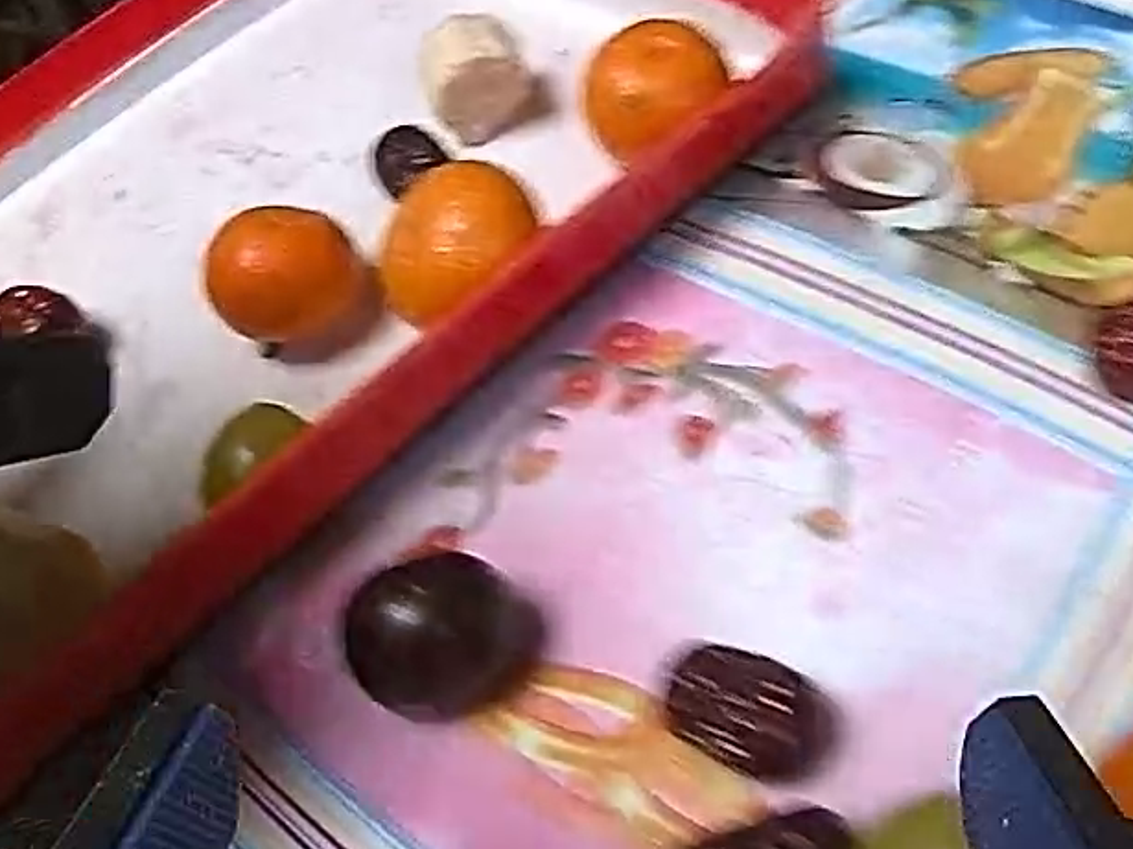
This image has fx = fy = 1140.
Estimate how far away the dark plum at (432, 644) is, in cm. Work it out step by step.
Physical span ≈ 2.9 cm
Endpoints: (380, 703), (498, 571)
Span in pixels = √((498 - 380)² + (703 - 571)²) = 177 px
Distance from the camera = focal length × physical span / span in pixels = 1140 × 2.9 / 177 = 18.7 cm
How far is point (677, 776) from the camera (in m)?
0.173
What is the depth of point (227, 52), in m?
0.348
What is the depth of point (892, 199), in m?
0.250
